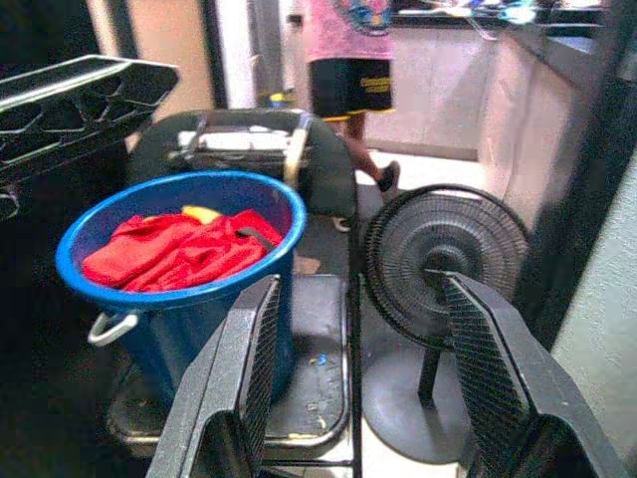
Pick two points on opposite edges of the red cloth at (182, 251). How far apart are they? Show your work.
Real size ≈ 23.0 cm
Endpoints: (87, 257), (263, 246)
Size in the image = √((263 − 87)² + (257 − 246)²) = 176 px
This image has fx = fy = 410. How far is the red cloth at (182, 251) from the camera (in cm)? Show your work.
Depth = focal length × real size / size in the image = 410 × 23.0 / 176 = 53.6 cm
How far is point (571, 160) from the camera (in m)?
0.441
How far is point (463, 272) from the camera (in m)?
0.757
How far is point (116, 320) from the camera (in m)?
0.425
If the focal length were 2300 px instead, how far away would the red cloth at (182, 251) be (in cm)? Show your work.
Depth = focal length × real size / size in the image = 2300 × 23.0 / 176 = 300.6 cm
